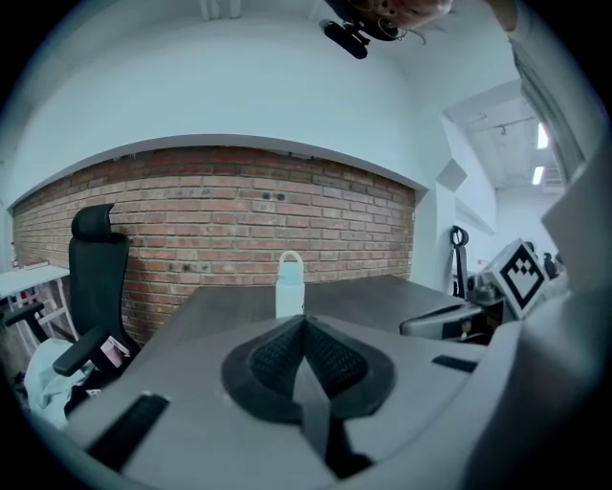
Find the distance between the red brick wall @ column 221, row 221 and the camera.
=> 616 mm
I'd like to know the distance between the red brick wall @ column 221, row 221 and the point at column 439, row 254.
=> 1420 mm
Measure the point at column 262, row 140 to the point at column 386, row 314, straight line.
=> 860 mm
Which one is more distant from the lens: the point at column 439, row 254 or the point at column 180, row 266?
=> the point at column 439, row 254
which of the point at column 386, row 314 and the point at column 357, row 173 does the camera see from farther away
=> the point at column 357, row 173
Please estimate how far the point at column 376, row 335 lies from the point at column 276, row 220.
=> 677 mm
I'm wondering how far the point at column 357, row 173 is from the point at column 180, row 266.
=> 1100 mm
